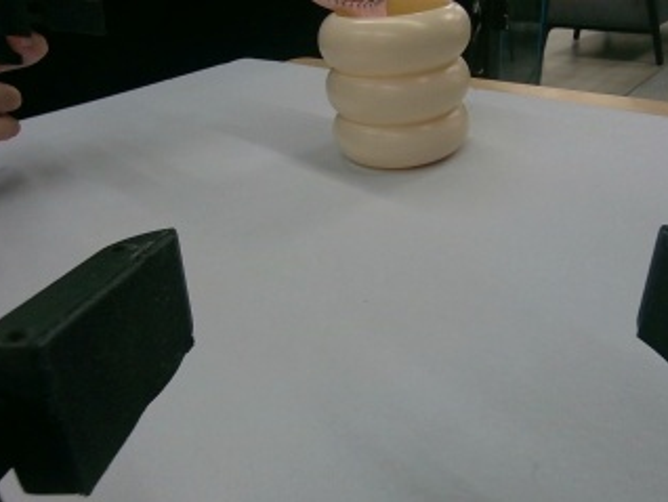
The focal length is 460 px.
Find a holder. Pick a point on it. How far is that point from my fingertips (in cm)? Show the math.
Where the fingertips would meet: at (417, 278), depth: about 11.2 cm
Holder: at (395, 85), depth: about 29.2 cm
Ahead = object depth - fingertip depth = 29.2 - 11.2 = 18.0 cm
Right of the fingertips: about 0.0 cm
Down from the fingertips: about -11.3 cm
Total distance = sqrt(ahead^2 + right^2 + down^2) = sqrt(18.0^2 + 0.0^2 + (-11.3)^2) = 21.3 cm
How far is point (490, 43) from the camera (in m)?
1.53
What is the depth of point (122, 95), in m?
0.58
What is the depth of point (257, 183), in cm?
33.2
